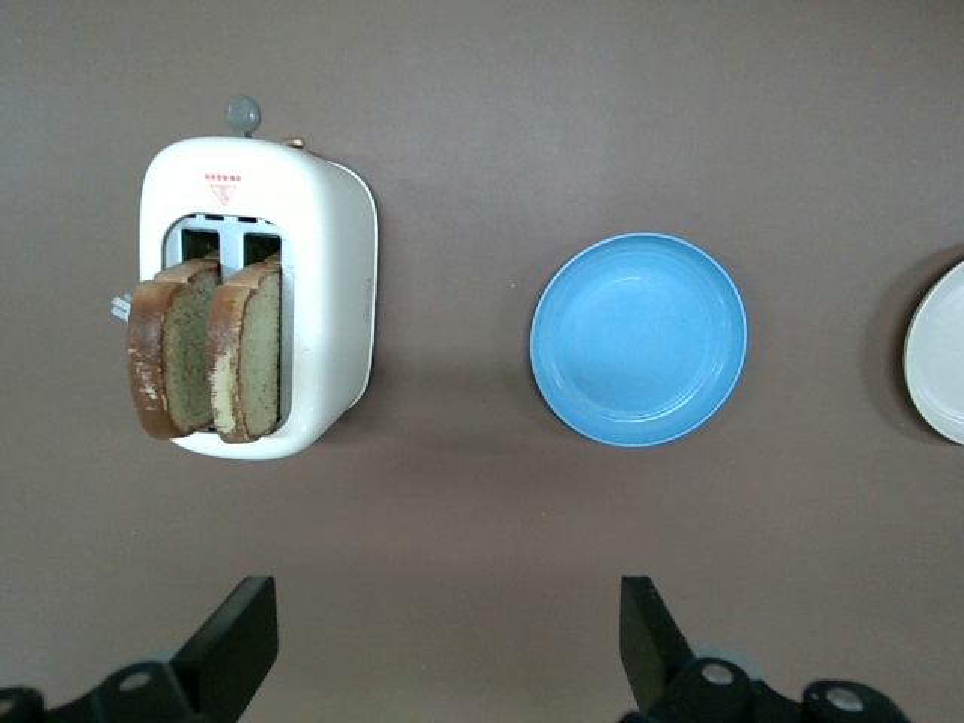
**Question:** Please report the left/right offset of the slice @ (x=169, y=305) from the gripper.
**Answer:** 17.3 cm to the left

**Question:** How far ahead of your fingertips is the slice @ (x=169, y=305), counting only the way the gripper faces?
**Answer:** ~17.8 cm

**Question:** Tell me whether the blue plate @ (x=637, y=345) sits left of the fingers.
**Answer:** no

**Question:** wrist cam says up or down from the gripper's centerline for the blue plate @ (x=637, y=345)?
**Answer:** up

